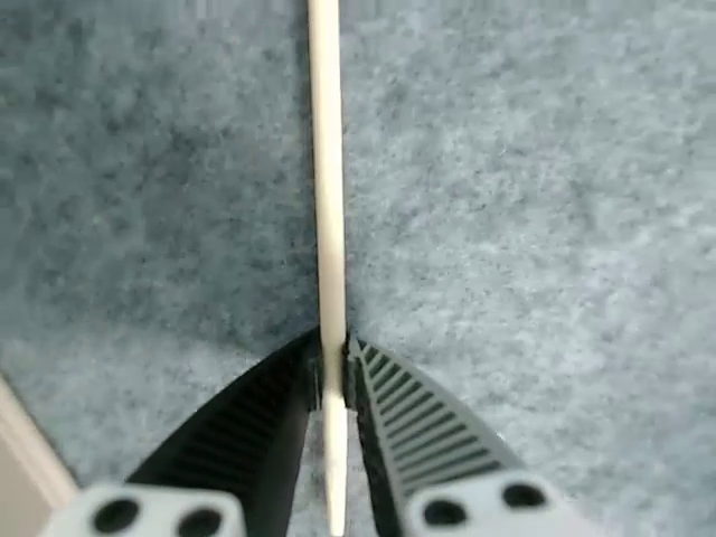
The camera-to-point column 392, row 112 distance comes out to 9.7 cm.
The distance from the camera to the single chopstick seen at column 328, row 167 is 10.0 cm.
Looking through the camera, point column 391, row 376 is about 10.4 cm away.
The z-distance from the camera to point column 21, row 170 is 10.0 cm.
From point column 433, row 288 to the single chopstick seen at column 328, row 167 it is 3.5 cm.
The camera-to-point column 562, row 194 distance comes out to 10.3 cm.
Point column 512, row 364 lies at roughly 11.7 cm from the camera.
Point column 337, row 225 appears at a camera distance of 10.4 cm.
